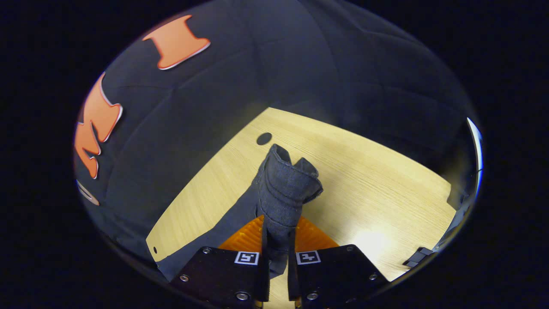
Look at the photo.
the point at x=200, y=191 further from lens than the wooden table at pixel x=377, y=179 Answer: yes
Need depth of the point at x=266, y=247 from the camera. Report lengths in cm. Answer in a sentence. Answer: The distance from the camera to the point at x=266, y=247 is 7.9 cm.
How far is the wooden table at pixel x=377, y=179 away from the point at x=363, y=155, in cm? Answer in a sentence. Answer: Measured in 3D, the distance from the wooden table at pixel x=377, y=179 to the point at x=363, y=155 is 7.6 cm.
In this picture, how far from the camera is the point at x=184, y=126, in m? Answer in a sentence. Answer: The point at x=184, y=126 sits 0.359 m from the camera.
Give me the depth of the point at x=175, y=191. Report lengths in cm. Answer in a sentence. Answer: The range from the camera to the point at x=175, y=191 is 44.7 cm.
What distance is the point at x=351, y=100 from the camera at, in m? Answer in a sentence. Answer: The distance between the lens and the point at x=351, y=100 is 0.552 m.
